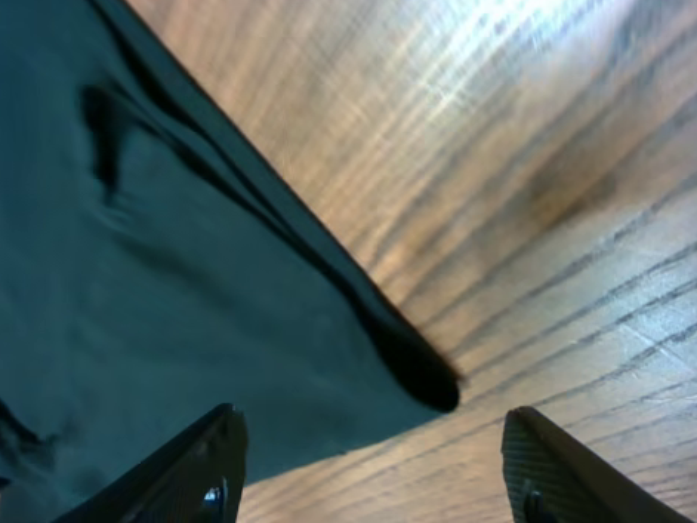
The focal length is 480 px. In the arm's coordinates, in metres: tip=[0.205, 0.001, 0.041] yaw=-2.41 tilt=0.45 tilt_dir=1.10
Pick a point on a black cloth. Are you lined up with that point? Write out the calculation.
Black cloth: at (135, 291)
Going straight down, the gripper lands at: (452, 283)
Gap right in the image ≈ -0.135 m
Gap up in the image ≈ -0.046 m
Image right, in the arm's axes = (cos(yaw), sin(yaw)) = (cos(-2.41), sin(-2.41)) = (-0.744, -0.668)
Image up, in the arm's axes = (-sin(yaw), cos(yaw)) = (0.668, -0.744)
Move = gap right × image right + gap up × image up = -0.135 × (-0.744, -0.668) + (-0.046) × (0.668, -0.744) = (0.070, 0.124) m
Target = tip + move = (0.205, 0.001) + (0.070, 0.124) = (0.275, 0.125) m
Length of the move = √(0.070² + 0.124²) = 0.142 m
Lined up (within 0.02 m)? 0.142 ≥ 0.02, so no
